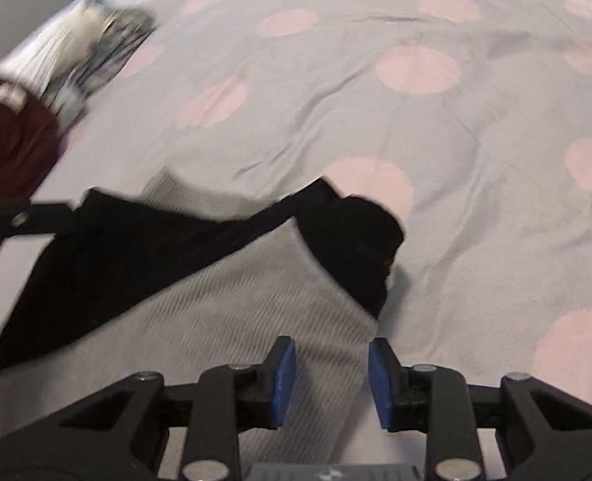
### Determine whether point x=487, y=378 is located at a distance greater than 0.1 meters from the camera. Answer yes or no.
yes

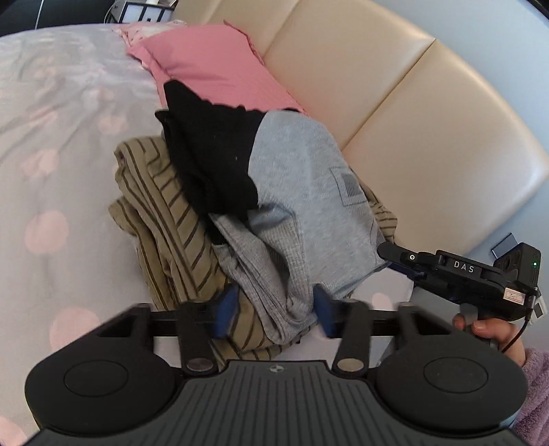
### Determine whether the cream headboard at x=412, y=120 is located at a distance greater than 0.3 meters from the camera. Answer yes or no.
yes

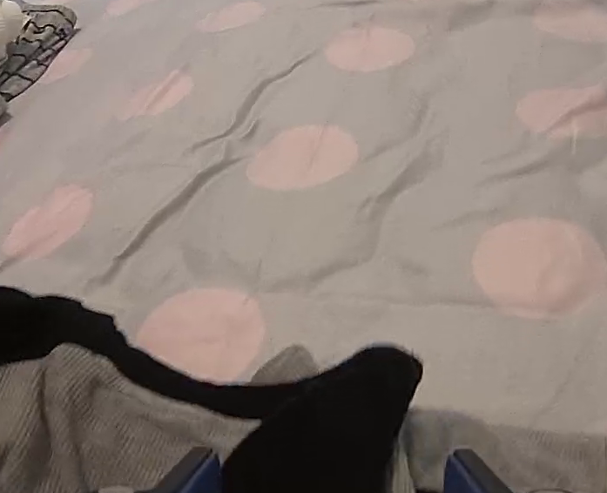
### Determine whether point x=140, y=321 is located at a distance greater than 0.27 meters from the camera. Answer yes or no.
yes

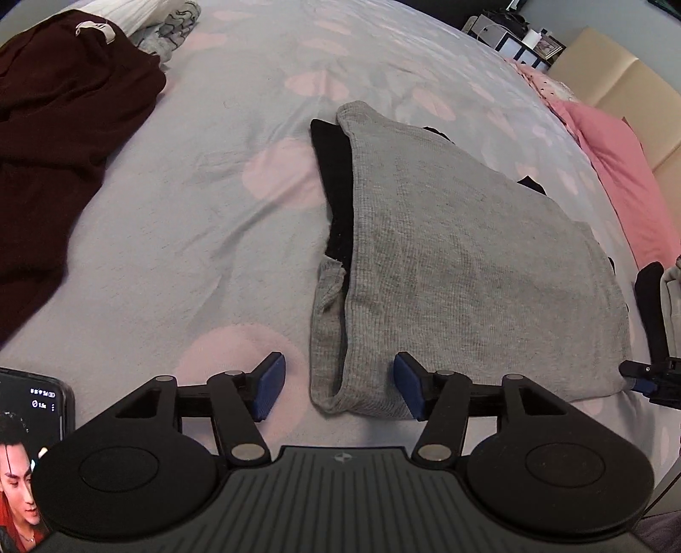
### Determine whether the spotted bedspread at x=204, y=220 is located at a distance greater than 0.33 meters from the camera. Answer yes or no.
no

